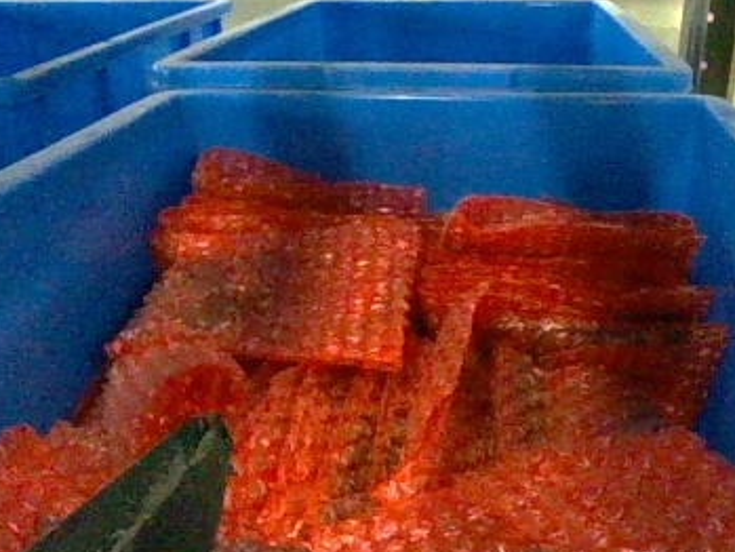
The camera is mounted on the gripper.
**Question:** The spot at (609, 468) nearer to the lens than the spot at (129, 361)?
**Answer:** yes

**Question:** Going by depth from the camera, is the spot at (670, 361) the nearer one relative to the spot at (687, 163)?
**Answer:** yes

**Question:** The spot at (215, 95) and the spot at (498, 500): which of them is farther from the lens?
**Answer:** The farther one is the spot at (215, 95).

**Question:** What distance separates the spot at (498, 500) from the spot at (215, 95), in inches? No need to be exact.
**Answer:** I'd say 14 inches.

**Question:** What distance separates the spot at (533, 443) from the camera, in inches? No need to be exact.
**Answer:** The camera is 13 inches from the spot at (533, 443).

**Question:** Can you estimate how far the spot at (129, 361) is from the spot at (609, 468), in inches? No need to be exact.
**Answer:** ~9 inches

